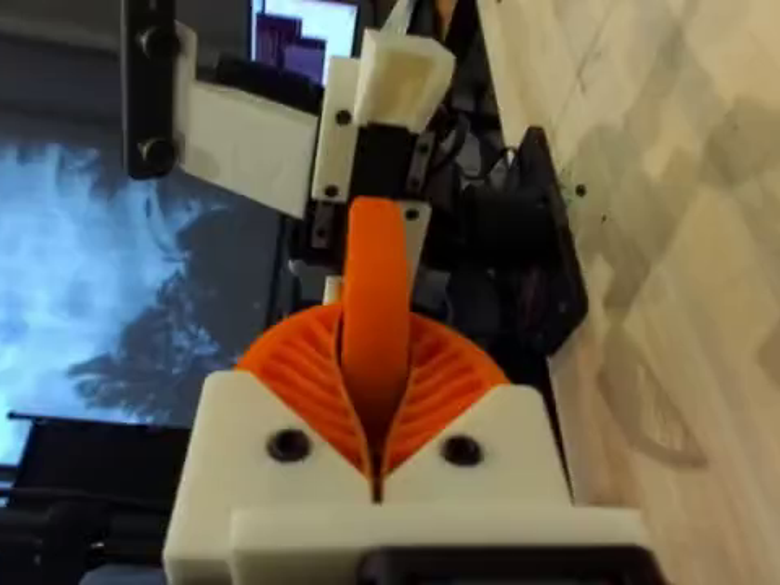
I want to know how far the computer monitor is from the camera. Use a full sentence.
The distance from the camera to the computer monitor is 187.4 cm.
